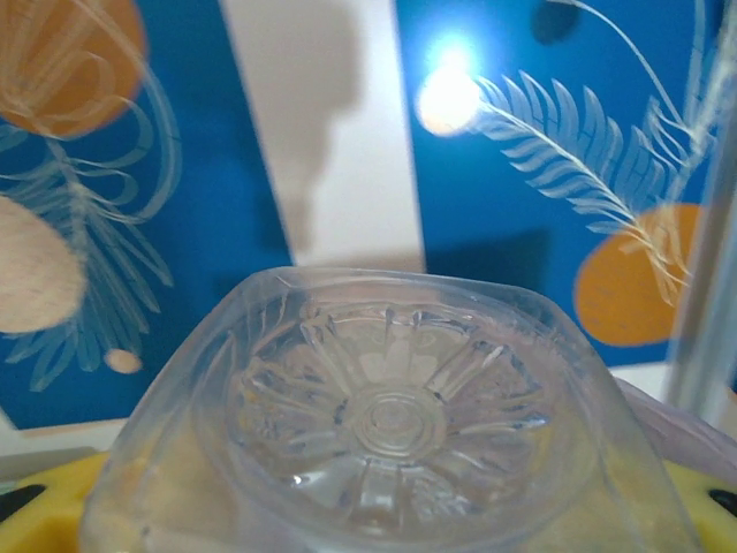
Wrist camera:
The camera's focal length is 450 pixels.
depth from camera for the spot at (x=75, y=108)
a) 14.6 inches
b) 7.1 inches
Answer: a
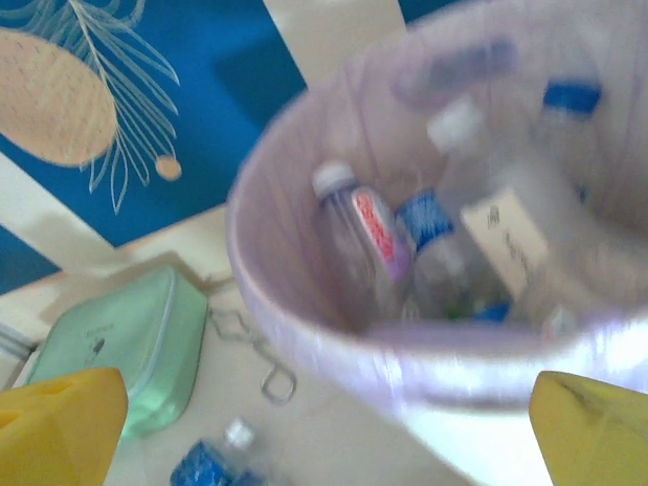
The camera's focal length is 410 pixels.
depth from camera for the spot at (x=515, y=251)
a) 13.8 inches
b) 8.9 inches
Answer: b
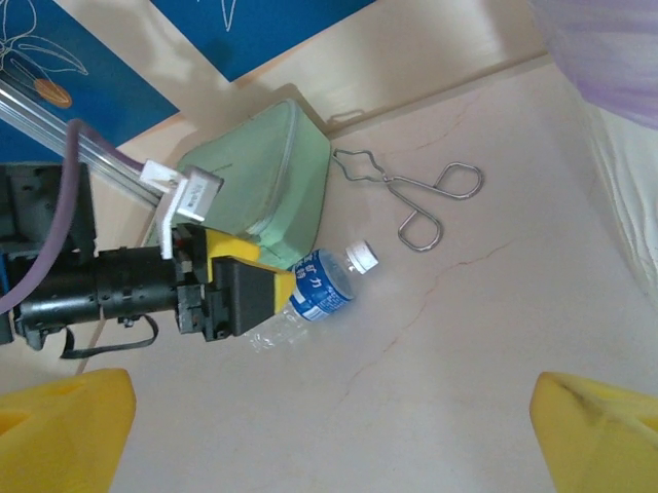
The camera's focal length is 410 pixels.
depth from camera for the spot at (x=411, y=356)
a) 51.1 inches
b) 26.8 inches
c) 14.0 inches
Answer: c
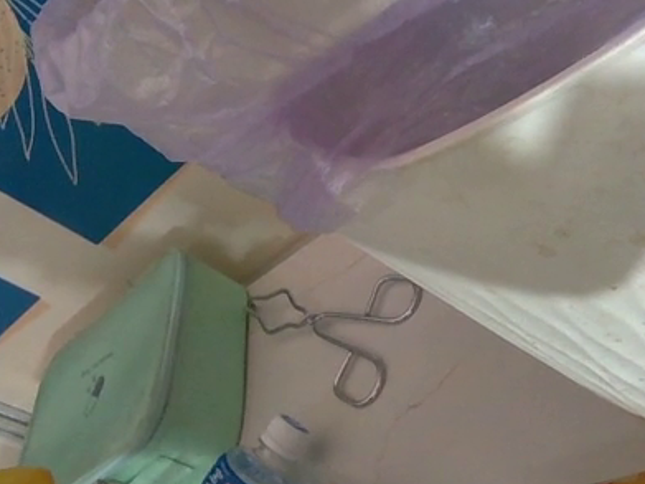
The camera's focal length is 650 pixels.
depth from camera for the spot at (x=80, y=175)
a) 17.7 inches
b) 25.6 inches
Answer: b
